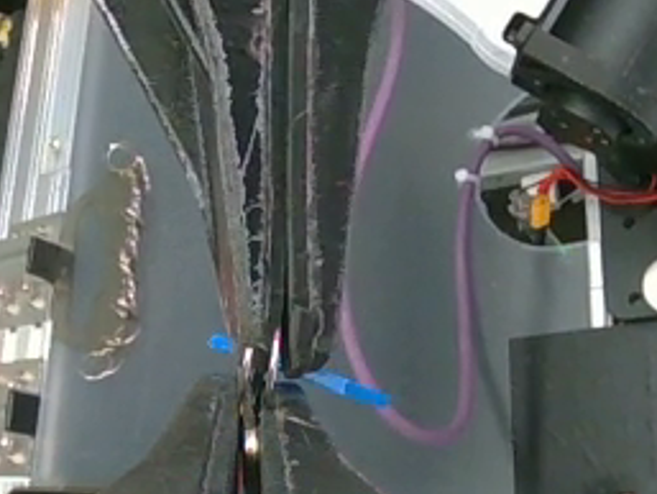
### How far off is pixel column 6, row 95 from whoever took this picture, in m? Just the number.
2.400

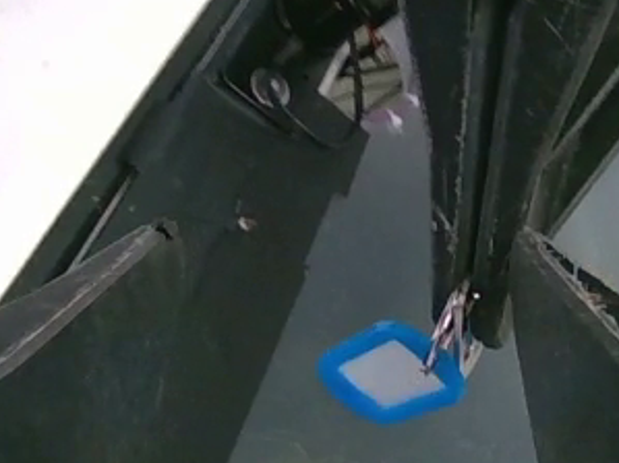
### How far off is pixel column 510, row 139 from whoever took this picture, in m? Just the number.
0.145

